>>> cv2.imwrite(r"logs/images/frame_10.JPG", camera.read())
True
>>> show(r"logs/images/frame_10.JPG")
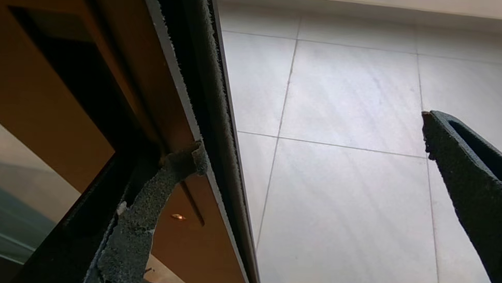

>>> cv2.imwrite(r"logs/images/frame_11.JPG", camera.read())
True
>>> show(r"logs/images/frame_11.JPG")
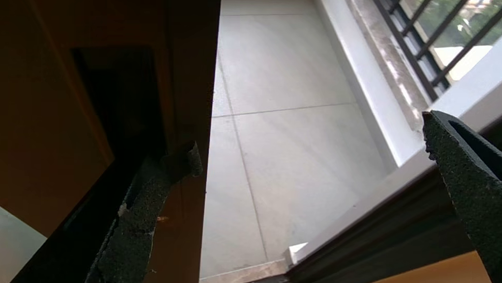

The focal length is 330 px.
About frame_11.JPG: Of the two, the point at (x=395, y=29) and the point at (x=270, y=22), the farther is the point at (x=270, y=22).
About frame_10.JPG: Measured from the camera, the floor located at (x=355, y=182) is 124 cm away.
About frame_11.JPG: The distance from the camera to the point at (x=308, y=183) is 133 cm.
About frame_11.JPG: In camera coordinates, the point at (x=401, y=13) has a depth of 139 cm.
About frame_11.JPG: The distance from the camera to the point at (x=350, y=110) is 152 cm.
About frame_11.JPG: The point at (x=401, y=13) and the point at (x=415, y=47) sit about 18 cm from each other.
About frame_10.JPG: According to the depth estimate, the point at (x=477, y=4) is 143 cm from the camera.
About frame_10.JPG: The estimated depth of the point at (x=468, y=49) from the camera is 151 cm.
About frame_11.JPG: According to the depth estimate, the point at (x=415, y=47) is 134 cm from the camera.
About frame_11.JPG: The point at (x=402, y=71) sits 131 cm from the camera.
